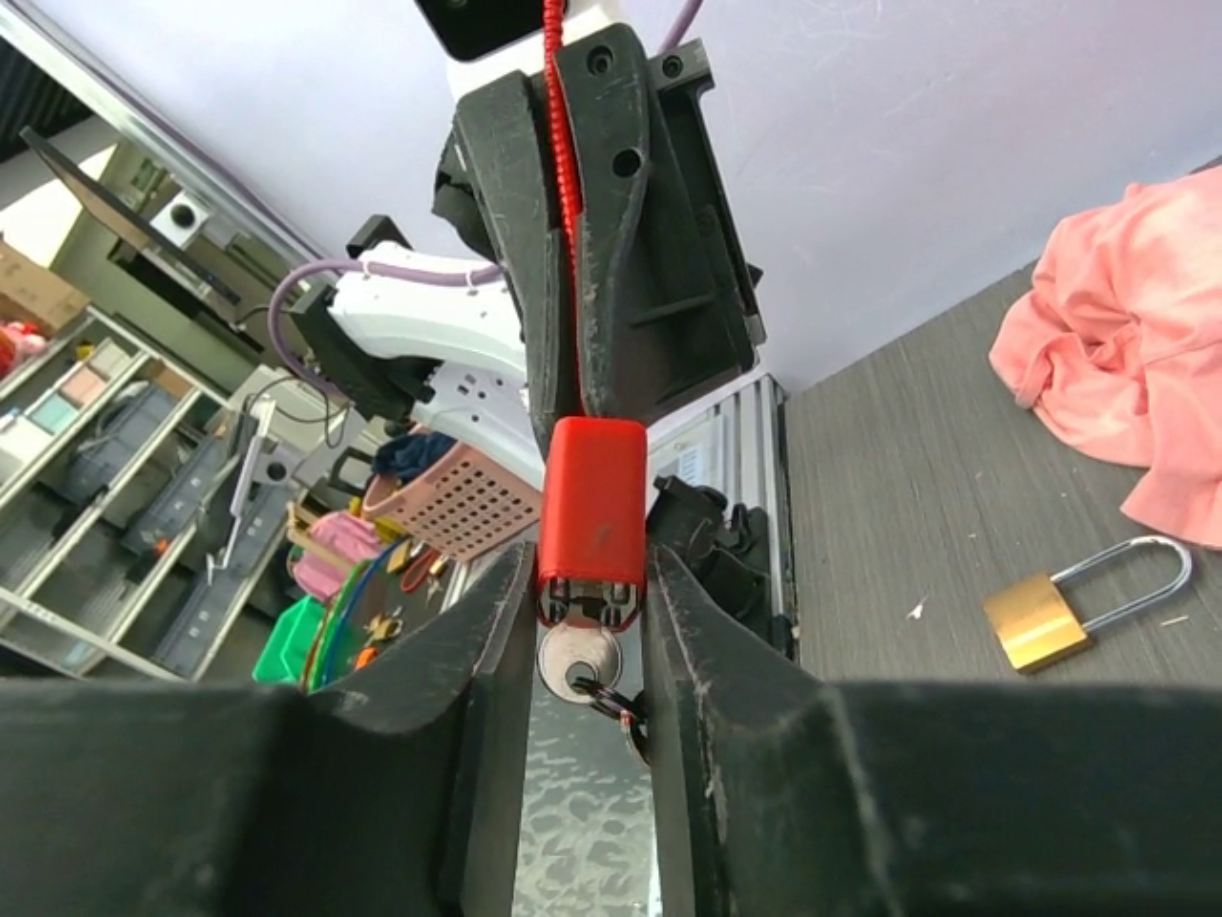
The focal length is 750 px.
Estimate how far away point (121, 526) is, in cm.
368.1
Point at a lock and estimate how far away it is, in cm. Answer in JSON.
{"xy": [1033, 619], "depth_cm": 46.0}
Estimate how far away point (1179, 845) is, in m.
0.03
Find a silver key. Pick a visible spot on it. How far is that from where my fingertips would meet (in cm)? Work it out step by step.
Where the fingertips would meet: pixel (589, 557), depth ≈ 14.9 cm
Silver key: pixel (569, 650), depth ≈ 12.6 cm
Ahead = object depth − fingertip depth = 12.6 − 14.9 = -2.3 cm
Right of the fingertips ≈ -0.3 cm
Down from the fingertips ≈ 1.3 cm
Total distance = √(ahead² + right² + down²) = √((-2.3)² + (-0.3)² + 1.3²) = 2.7 cm
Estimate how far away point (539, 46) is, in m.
0.23
